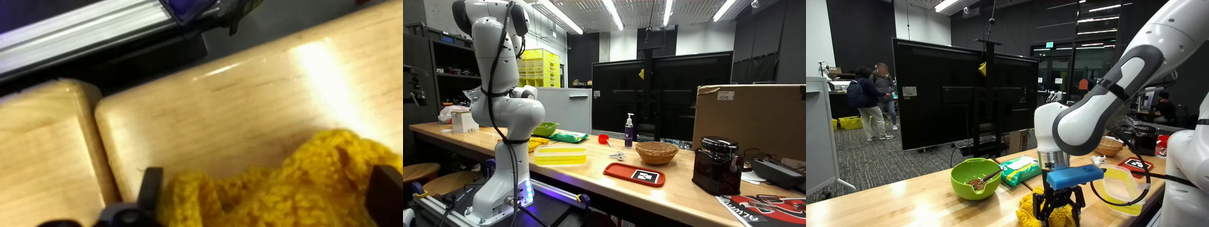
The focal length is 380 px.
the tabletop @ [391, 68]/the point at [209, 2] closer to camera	the tabletop @ [391, 68]
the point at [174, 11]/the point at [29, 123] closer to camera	the point at [29, 123]
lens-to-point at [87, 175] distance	18.8 cm
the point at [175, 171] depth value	18.7 cm
